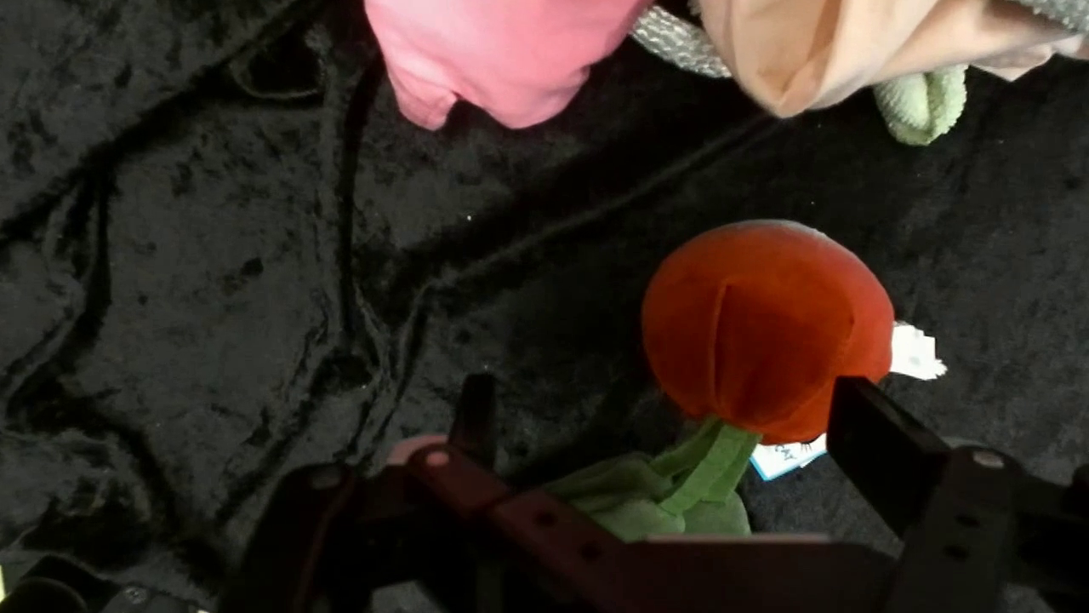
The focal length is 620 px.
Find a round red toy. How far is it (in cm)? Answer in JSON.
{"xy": [766, 303], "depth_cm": 18.6}
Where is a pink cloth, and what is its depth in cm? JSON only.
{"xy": [500, 54], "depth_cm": 18.5}
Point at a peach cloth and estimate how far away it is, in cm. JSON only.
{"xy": [806, 49], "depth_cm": 16.6}
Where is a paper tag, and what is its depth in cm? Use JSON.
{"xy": [777, 458], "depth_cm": 26.7}
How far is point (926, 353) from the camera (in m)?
0.22
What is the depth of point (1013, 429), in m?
0.27
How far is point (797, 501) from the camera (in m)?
0.28
